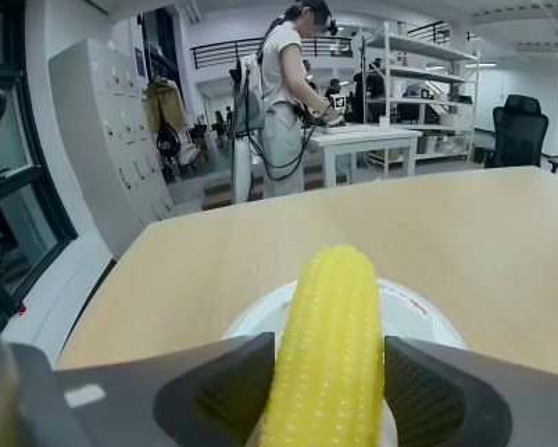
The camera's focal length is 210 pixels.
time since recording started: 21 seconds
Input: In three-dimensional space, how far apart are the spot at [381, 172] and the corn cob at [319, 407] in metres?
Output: 3.08 m
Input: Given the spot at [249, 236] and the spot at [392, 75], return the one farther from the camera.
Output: The spot at [392, 75]
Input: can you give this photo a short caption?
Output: a gripper holds a yellow corn cob over a white plate on a wooden table.
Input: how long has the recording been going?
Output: 21 seconds
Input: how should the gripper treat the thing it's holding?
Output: grip it gently but firmly so it doesn't slip
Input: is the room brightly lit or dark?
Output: brightly lit
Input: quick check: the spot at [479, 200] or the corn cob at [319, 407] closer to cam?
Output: The corn cob at [319, 407]
